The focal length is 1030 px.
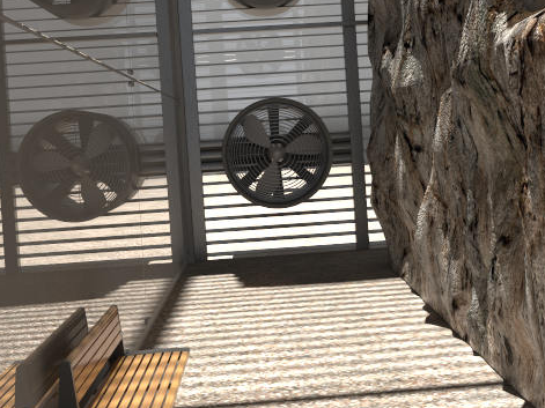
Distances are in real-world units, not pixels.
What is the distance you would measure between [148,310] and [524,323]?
4606 mm

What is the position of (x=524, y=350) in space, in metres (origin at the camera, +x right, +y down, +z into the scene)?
(1.70, 0.99, 6.90)

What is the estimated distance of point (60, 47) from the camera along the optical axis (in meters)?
6.37

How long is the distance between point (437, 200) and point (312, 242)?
6.92 m

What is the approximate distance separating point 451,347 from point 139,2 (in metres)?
5.10

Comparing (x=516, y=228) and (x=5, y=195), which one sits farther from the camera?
(x=516, y=228)

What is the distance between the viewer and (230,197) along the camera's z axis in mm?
16315

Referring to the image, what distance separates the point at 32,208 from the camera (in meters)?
5.35

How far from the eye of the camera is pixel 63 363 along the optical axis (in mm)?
5385

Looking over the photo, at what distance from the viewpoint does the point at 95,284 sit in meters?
7.16

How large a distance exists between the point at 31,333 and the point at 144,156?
558cm

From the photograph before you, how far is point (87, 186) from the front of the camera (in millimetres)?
7060

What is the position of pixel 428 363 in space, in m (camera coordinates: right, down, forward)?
(1.24, 1.27, 8.18)

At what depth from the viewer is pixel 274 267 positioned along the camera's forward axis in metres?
14.8

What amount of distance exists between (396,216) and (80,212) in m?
6.96

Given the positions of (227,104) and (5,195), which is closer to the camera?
(5,195)

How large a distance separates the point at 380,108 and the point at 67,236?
8.19 meters

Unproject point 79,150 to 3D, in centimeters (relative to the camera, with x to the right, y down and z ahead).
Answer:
(-127, -35, 682)

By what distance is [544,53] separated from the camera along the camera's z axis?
540cm

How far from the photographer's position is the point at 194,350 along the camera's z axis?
9.37 metres

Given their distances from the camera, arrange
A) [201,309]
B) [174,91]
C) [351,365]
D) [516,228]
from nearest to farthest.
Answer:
[516,228], [351,365], [201,309], [174,91]

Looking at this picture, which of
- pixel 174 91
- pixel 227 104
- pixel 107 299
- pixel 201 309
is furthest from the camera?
pixel 227 104

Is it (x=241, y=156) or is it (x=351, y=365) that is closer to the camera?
(x=351, y=365)
